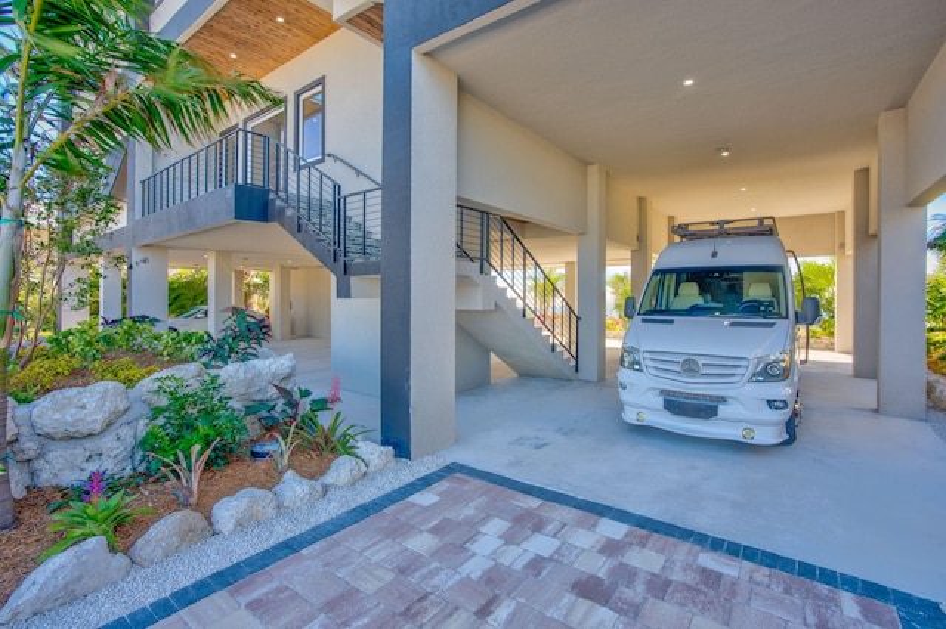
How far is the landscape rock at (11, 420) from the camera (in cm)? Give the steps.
Edges: (9, 396), (9, 443)
Real size: about 34.8 cm
Size in pixels = 443 - 396 = 47 px
Focal length: about 450 px
Distance = focal length * real size / size in pixels = 450 * 34.8 / 47 = 333.2 cm
